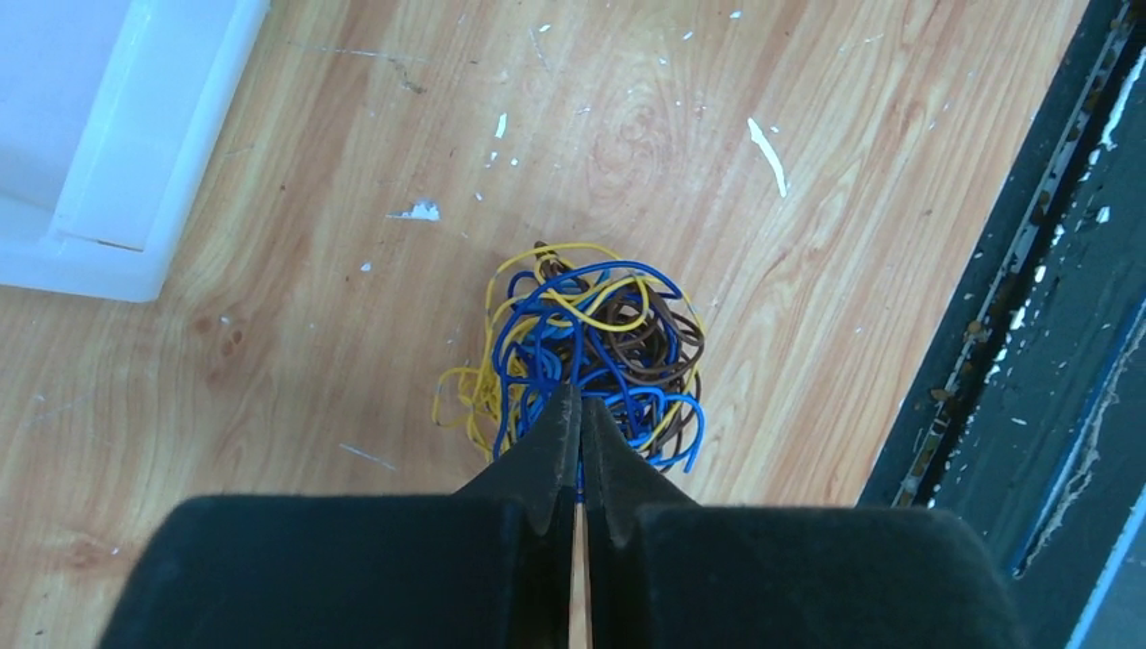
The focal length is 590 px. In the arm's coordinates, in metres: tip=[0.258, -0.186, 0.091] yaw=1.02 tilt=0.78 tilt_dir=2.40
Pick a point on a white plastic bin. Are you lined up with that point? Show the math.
White plastic bin: at (120, 68)
Going straight down, the gripper lands at: (566, 383)
Error right in the image ≈ -0.115 m
Error up in the image ≈ 0.082 m
Image right, in the arm's axes = (cos(yaw), sin(yaw)) = (cos(1.02), sin(1.02)) = (0.523, 0.852)
Image up, in the arm's axes = (-sin(yaw), cos(yaw)) = (-0.852, 0.523)
Move = error right * image right + error up * image up = -0.115 * (0.523, 0.852) + 0.082 * (-0.852, 0.523) = (-0.130, -0.055) m
Goal = tip + move = (0.258, -0.186) + (-0.130, -0.055) = (0.128, -0.241) m
Distance to move = sqrt((-0.130)^2 + (-0.055)^2) = 0.141 m
Lined up (within 0.02 m)? 0.141 >= 0.02, so no
